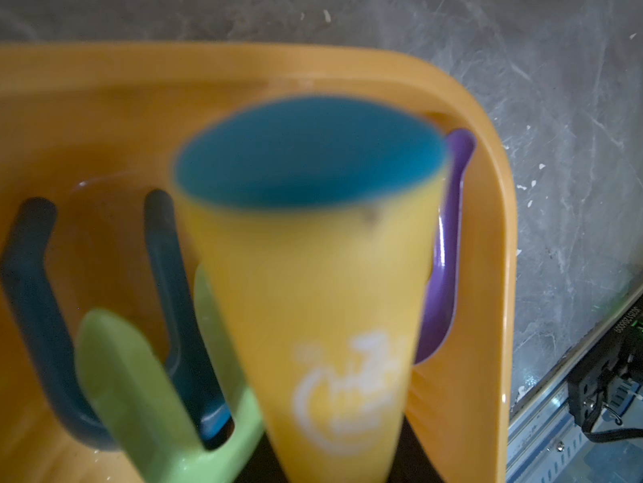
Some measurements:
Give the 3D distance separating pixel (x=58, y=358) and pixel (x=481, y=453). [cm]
Approximately 15 cm.
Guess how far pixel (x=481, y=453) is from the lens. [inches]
About 4 in from the camera.
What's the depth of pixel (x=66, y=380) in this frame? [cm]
The camera is 8 cm from pixel (x=66, y=380).
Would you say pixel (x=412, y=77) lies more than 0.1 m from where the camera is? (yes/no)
no
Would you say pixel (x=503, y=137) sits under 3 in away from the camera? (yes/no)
no
